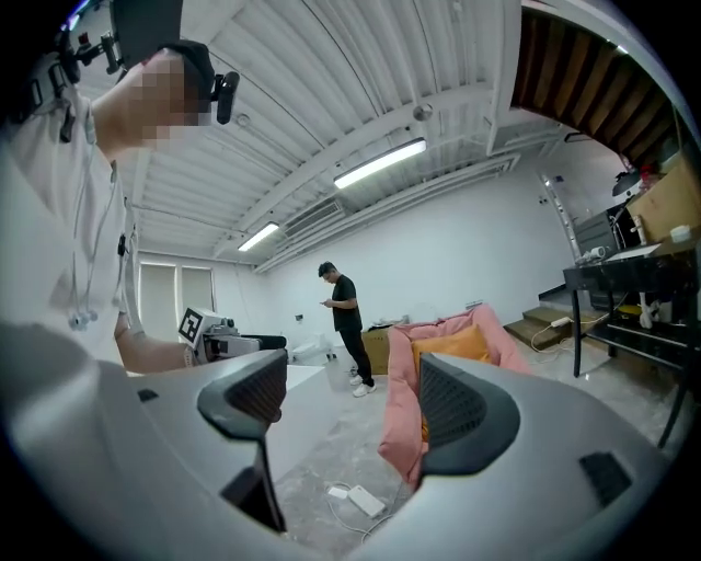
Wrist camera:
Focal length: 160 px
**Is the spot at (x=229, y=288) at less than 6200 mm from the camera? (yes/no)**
yes

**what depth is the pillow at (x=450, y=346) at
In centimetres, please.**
71.6

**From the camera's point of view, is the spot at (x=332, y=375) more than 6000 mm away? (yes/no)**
no

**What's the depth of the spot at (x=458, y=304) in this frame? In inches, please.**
93.9

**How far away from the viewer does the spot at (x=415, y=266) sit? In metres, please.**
2.748

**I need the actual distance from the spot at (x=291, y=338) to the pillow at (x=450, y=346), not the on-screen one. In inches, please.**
155.2

